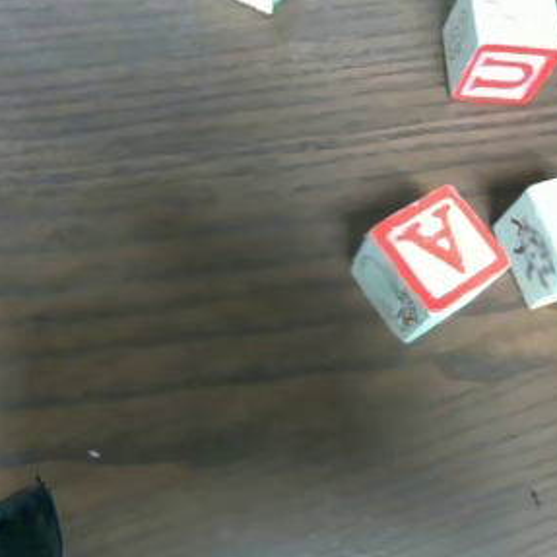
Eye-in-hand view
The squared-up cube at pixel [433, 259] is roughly 3.9 centimeters across.
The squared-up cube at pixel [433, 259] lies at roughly 17.0 centimeters from the camera.
